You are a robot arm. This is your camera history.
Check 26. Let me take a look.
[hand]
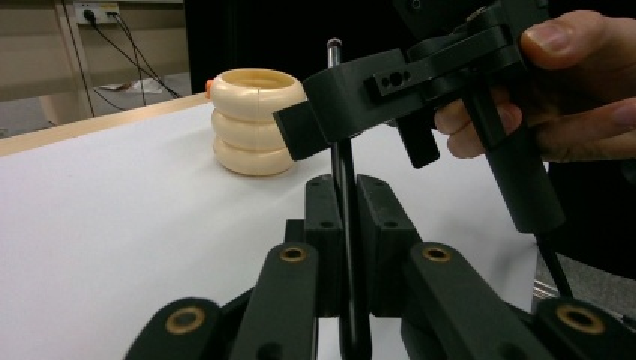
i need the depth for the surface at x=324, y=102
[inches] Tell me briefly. Approximately 4.5 inches.
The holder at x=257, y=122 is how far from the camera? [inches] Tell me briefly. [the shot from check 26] Looks like 12.7 inches.
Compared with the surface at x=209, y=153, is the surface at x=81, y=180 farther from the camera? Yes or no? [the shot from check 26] No
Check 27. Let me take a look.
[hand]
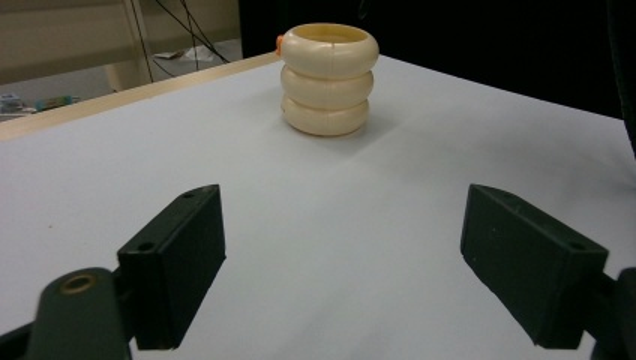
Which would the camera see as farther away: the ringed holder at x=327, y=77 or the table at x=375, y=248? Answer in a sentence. I'd go with the ringed holder.
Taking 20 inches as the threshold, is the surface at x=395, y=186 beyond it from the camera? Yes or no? No
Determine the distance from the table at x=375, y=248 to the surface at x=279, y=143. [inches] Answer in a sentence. I get 6.3 inches.
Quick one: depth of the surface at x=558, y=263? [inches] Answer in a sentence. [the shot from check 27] I'd estimate 2.7 inches.
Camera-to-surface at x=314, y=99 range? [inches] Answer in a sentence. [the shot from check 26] The depth is 4.6 inches.
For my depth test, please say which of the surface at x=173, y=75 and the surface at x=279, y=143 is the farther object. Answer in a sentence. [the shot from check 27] That's the surface at x=173, y=75.
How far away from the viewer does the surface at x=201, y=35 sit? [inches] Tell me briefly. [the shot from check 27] Close to 56.8 inches.
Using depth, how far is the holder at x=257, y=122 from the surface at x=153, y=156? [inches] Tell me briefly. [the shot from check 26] Best guess: 5.6 inches.
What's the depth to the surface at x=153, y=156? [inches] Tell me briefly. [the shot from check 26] 14.8 inches.
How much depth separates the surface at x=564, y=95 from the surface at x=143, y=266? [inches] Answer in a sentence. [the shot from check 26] I'd say 2.3 inches.
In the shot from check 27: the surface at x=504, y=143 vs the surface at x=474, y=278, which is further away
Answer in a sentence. The surface at x=504, y=143 is deeper.
